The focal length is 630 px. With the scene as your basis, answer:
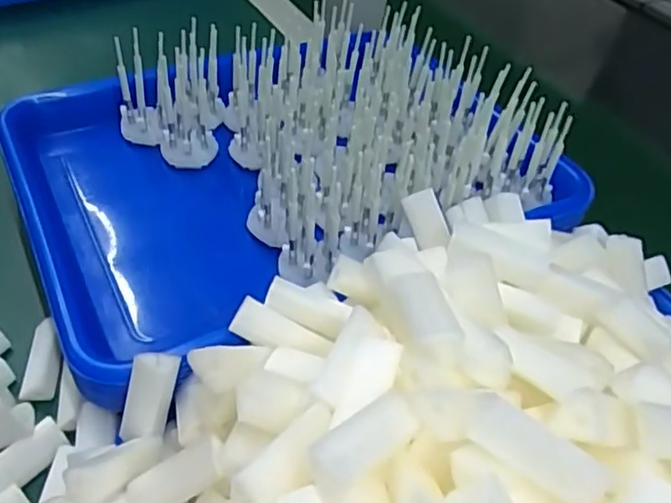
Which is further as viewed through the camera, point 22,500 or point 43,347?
point 43,347

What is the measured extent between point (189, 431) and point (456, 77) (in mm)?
309

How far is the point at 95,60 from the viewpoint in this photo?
0.600 meters

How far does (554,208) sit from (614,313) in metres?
0.122

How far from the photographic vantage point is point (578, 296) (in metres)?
0.304

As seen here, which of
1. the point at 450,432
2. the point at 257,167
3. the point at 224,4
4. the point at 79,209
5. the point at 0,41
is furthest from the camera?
the point at 224,4

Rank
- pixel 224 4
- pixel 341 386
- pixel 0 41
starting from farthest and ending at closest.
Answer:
pixel 224 4, pixel 0 41, pixel 341 386

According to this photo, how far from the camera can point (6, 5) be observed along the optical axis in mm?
626

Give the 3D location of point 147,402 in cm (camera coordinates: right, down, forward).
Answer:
(-8.5, 6.7, 27.5)

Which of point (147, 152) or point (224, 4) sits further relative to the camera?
point (224, 4)

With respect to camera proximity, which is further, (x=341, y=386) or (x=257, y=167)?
(x=257, y=167)

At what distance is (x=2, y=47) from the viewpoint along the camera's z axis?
584mm

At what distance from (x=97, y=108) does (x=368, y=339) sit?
291mm

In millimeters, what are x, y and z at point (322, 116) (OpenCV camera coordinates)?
(-11, -95, 443)

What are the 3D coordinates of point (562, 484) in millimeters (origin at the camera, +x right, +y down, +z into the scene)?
(72, 75, 210)

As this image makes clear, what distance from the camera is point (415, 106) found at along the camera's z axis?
448 millimetres

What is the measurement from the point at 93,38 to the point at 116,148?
23.9cm

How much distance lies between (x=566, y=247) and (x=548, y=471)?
0.168m

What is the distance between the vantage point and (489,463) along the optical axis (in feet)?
0.699

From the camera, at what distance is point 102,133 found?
43.4cm

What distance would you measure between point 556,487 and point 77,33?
59.6 cm

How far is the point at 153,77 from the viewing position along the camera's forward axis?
1.470ft

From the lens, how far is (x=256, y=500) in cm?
21.4
